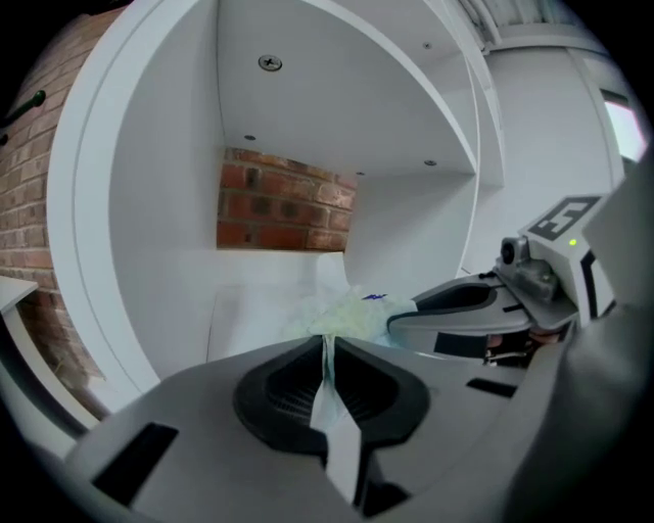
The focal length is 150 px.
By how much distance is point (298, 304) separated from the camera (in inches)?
9.62

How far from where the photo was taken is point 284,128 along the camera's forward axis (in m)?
0.135

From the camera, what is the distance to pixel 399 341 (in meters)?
0.126

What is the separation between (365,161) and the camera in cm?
19.9

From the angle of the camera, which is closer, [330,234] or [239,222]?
[239,222]

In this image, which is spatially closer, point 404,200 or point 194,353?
point 194,353

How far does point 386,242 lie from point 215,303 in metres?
0.286

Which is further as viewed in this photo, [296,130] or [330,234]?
[330,234]

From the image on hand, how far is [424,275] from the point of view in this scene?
0.637 feet

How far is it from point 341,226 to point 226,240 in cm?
29.5

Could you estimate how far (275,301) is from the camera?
0.784 feet

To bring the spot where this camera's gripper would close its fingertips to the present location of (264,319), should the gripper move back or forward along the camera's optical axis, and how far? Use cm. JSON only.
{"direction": "forward", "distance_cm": 8.4}

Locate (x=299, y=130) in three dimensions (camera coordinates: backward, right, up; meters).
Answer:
(-0.138, -0.029, 0.143)

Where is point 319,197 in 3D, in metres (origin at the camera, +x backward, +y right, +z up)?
(-0.368, -0.017, 0.159)

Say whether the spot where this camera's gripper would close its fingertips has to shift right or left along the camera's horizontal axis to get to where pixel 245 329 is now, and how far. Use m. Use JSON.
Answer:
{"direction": "left", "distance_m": 0.106}

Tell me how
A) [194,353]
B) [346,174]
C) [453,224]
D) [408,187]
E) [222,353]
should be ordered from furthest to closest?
[346,174] > [408,187] > [453,224] > [222,353] > [194,353]

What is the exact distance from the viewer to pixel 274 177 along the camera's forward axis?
304 millimetres

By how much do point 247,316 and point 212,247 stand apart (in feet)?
0.364

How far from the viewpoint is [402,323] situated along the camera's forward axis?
0.124 metres

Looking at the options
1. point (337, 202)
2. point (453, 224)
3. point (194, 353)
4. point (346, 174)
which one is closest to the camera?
point (194, 353)

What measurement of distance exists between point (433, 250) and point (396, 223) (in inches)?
2.95

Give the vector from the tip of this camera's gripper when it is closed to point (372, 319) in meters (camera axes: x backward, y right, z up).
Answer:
(-0.025, 0.035, -0.001)

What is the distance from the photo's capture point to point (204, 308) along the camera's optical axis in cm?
14.1

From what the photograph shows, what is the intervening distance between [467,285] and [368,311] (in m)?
0.097

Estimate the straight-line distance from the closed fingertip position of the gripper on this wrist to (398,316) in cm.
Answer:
6.0

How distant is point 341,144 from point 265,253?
213mm

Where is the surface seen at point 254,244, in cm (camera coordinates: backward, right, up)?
(-33.1, -16.1, 3.7)
